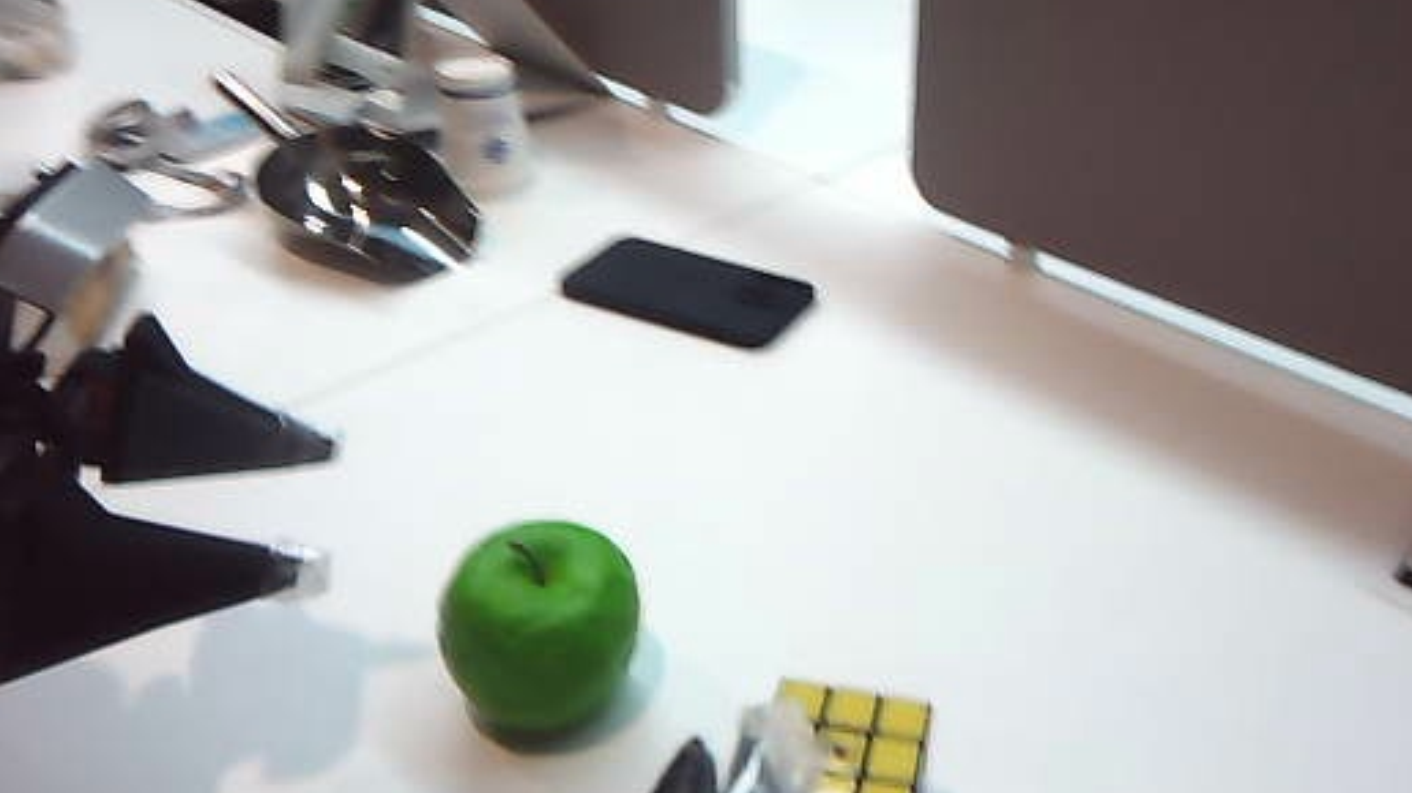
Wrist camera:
If this image were mirrored left-to-right, would the cube located at x=857, y=750 then be to the left or right of the apple?

left

Hauling the apple over to the cube located at x=857, y=750, which side of the apple is the leading side, left or right?

right

After a quarter turn clockwise of the image, which of the apple or the cube located at x=857, y=750 lies closer to the right edge?

the apple

Suppose the picture is drawn on a screen starting at its bottom row. Which shows up first, the apple or the cube located at x=857, y=750?

the cube

